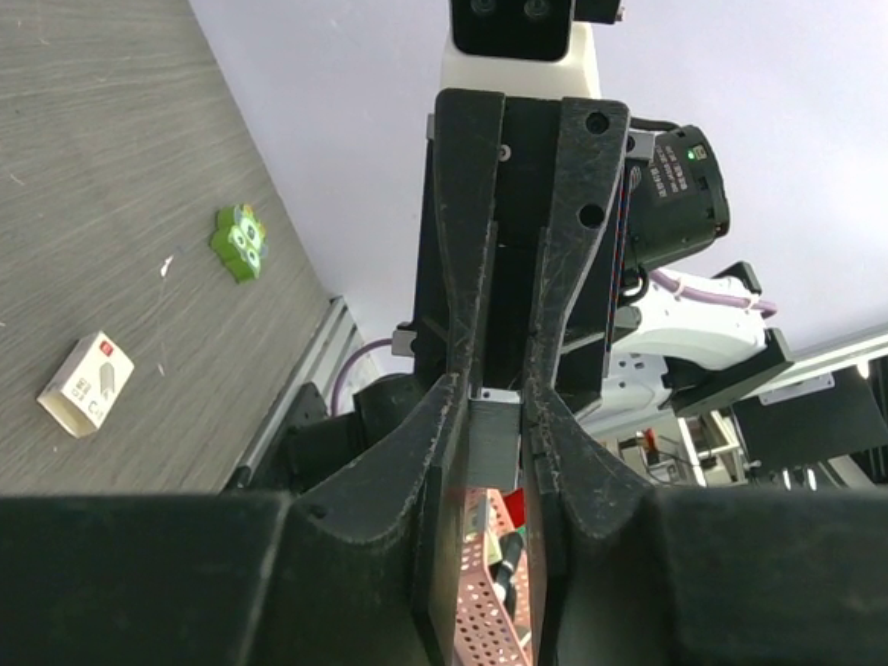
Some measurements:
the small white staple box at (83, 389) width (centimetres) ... 3.2
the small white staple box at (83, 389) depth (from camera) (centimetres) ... 35.2
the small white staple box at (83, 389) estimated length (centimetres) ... 5.3
